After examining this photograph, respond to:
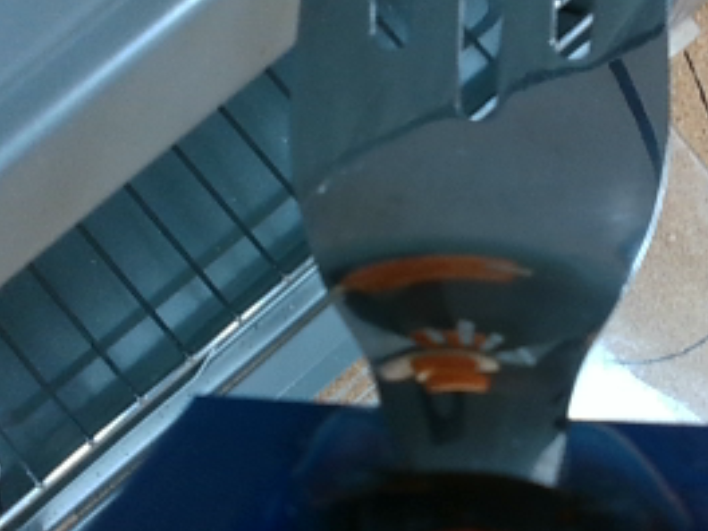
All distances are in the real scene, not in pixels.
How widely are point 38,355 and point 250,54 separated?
5.29 inches

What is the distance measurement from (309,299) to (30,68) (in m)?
0.166

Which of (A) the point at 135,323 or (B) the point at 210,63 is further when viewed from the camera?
(A) the point at 135,323

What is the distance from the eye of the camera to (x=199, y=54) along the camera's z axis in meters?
0.142

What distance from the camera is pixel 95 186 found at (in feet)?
0.487

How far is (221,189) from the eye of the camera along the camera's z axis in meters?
0.247

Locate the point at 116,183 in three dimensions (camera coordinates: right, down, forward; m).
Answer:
(-0.043, -0.015, 0.152)

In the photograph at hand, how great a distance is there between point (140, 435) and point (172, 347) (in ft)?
0.196

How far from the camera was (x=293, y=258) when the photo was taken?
0.244 m

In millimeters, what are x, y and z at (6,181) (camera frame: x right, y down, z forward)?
(-56, -14, 138)

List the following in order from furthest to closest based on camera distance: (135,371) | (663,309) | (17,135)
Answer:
(663,309) → (135,371) → (17,135)

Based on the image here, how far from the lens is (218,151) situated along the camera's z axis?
0.819 feet

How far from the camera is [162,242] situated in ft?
0.804

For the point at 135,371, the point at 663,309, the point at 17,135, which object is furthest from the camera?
the point at 663,309

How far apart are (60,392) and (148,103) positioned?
5.01 inches

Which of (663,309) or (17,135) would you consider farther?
(663,309)

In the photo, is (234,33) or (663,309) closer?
(234,33)

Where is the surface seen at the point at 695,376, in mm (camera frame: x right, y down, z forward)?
(154, 50, 364)

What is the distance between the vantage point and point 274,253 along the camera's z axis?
24.4 centimetres

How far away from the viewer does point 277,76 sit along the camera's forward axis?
25.2 centimetres

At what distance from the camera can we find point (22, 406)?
0.242 meters

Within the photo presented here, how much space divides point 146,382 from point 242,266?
4.3 cm

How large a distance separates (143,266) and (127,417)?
0.143 ft
